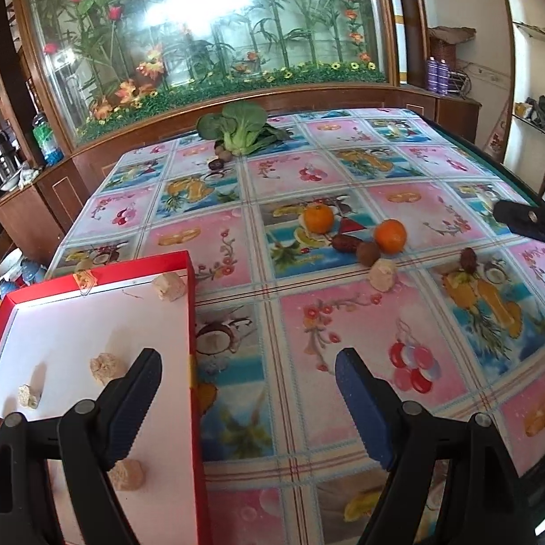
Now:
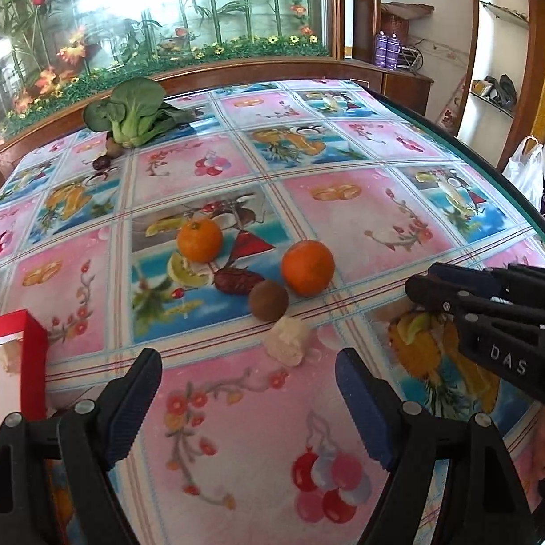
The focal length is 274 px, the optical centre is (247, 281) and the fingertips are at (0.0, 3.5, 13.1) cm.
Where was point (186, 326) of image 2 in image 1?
[314, 269]
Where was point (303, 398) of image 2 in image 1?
[393, 310]
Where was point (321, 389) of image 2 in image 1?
[403, 306]
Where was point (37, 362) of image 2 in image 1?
[192, 291]
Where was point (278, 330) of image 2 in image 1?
[378, 265]
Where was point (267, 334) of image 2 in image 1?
[369, 273]
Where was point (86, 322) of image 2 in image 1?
[233, 266]
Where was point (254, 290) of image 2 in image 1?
[360, 246]
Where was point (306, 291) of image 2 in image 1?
[392, 249]
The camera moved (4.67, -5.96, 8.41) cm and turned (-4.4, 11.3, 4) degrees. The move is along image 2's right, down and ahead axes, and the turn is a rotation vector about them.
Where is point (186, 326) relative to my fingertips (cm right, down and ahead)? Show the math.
Match in image 1: (314, 269)
Lens distortion: small
Without the rotation = (314, 269) rotated by (4.4, -11.3, -4) degrees = (257, 246)
Parallax in y = 246 - 326 = -80 px
Pixels from centre = 246 - 281 = -35 px
Depth = (focal length * move down - pixels from centre * move ahead) / parallax = (274 * (-5.96) - (-35) * 8.41) / (-80) = (-1633.04 - (-294.35)) / (-80) = -1338.69 / (-80) = 16.7 cm
Right of the camera = (x - centre x) * depth / focal length = (186 - 247) * 16.7 / 274 = -3.7 cm
Down from the camera = (y - centre y) * depth / focal length = (326 - 281) * 16.7 / 274 = 2.7 cm
Offset = (right, down, depth) - fingertips = (-3.7, 2.7, 16.7) - (0.0, 3.5, 13.1) = (-3.7, -0.8, 3.6) cm
If I closed now, would that point be between the fingertips? no
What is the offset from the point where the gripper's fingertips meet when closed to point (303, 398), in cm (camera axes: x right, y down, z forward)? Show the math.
Match in image 1: (393, 310)
Lens distortion: noticeable, but triangulation still works here
Without the rotation = (393, 310) rotated by (4.4, -11.3, -4) degrees = (330, 280)
Parallax in y = 280 - 398 = -118 px
Pixels from centre = 280 - 281 = -1 px
Depth = (focal length * move down - pixels from centre * move ahead) / parallax = (274 * (-5.96) - (-1) * 8.41) / (-118) = (-1633.04 - (-8.41)) / (-118) = -1624.63 / (-118) = 13.8 cm
Right of the camera ~ 3.0 cm
Down from the camera ~ 6.3 cm
Offset = (right, down, depth) - fingertips = (3.0, 6.3, 13.8) - (0.0, 3.5, 13.1) = (3.0, 2.8, 0.7) cm
If I closed now, would that point be between the fingertips? no
